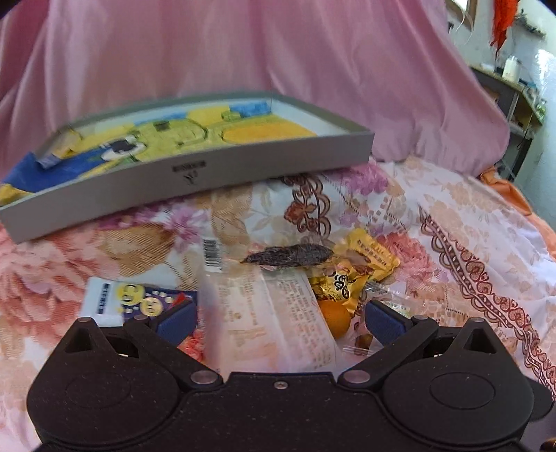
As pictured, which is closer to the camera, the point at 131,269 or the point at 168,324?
the point at 168,324

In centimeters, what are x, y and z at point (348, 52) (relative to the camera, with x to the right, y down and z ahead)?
(13.2, -36.6, 40.0)

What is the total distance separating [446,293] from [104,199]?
0.329 m

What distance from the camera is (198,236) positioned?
0.199 metres

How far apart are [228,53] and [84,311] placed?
39.3 centimetres

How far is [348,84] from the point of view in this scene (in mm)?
446

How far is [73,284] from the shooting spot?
15.7 cm

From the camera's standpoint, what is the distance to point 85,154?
23.6 centimetres

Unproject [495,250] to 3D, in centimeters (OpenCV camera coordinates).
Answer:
(33.3, 1.6, 30.1)

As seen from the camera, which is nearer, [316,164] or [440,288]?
[316,164]

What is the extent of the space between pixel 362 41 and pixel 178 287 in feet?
1.677

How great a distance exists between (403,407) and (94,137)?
410 mm

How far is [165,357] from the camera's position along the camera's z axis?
0.064 metres

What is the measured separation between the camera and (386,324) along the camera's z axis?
10.7 centimetres

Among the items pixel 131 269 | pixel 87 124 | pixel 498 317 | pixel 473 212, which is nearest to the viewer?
pixel 131 269

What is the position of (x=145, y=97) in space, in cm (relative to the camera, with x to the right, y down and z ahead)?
(-19.9, -20.8, 30.1)

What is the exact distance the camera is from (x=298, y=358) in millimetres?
146

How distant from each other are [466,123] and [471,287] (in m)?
0.402

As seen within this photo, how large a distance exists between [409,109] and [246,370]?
571mm

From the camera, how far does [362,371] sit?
61 millimetres

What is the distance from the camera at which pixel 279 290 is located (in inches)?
7.17

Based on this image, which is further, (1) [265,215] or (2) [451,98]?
(2) [451,98]

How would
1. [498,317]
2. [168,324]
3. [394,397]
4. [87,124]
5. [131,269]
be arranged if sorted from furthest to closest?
1. [87,124]
2. [498,317]
3. [131,269]
4. [168,324]
5. [394,397]
